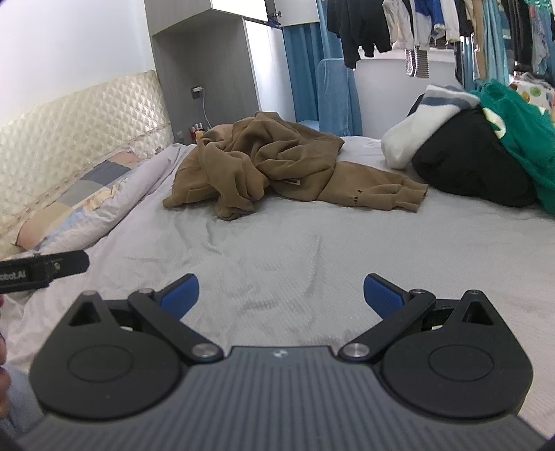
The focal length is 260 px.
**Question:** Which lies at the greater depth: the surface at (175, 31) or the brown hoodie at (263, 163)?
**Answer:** For the surface at (175, 31) versus the brown hoodie at (263, 163), the deeper object is the surface at (175, 31).

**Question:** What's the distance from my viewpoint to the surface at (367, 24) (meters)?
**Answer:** The distance between the lens and the surface at (367, 24) is 1.096 m.

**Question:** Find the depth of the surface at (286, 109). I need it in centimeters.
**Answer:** The range from the camera to the surface at (286, 109) is 213.7 cm.

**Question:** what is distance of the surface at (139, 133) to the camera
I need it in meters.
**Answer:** The camera is separated from the surface at (139, 133) by 1.220 m.

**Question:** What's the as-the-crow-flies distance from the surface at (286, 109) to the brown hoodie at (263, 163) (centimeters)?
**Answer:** The direct distance between the surface at (286, 109) and the brown hoodie at (263, 163) works out to 175.0 cm.

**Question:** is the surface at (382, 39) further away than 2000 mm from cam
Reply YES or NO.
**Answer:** NO

